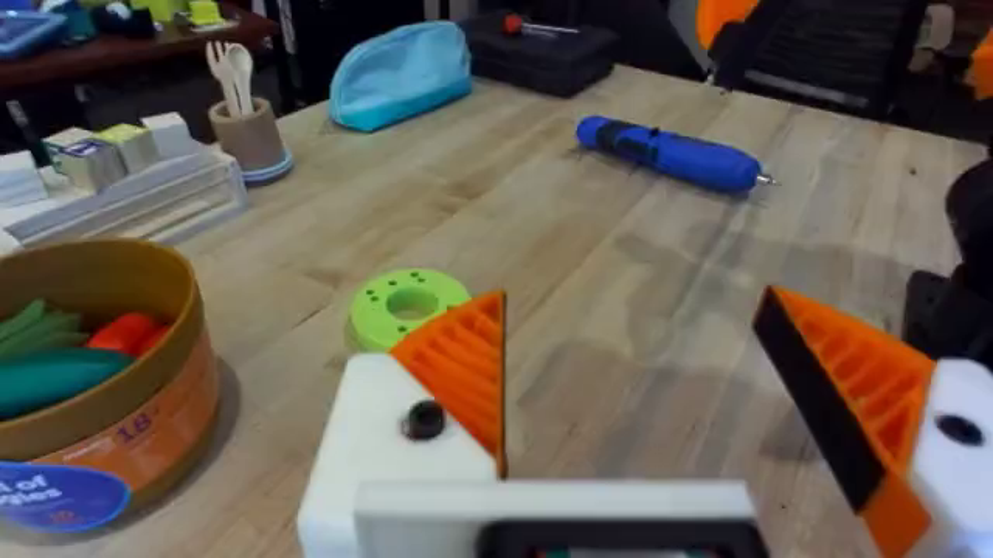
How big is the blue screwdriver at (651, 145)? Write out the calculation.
True size ≈ 21.9 cm
Edge pixels: (581, 122), (768, 184)
Size in the image = √((768 - 581)² + (184 - 122)²) = 197 px
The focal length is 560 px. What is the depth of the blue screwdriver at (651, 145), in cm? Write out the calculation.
Depth = focal length · true size / size in the image = 560 · 21.9 / 197 = 62.3 cm
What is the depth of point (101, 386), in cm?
23.8
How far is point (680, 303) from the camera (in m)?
0.45
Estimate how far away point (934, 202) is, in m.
0.60
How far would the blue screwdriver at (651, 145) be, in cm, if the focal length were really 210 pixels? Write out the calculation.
Depth = focal length · true size / size in the image = 210 · 21.9 / 197 = 23.3 cm
